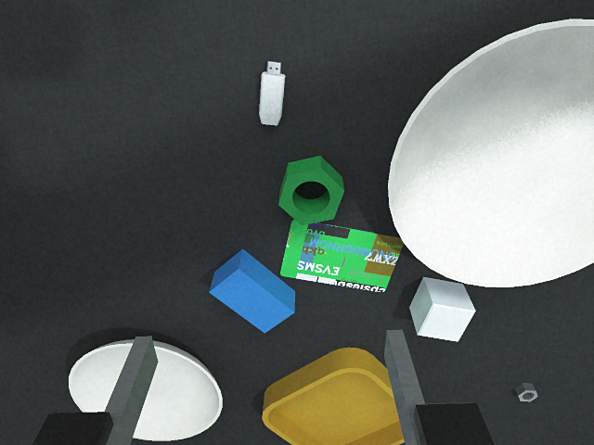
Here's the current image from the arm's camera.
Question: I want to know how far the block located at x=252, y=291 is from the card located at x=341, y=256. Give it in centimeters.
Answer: 7 cm.

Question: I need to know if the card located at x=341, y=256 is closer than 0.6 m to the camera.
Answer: Yes.

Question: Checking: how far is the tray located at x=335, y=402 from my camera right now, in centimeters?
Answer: 43 cm.

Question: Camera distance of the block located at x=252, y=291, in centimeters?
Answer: 32 cm.

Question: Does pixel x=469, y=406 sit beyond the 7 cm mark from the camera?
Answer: Yes.

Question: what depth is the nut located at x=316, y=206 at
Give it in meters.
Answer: 0.30 m.

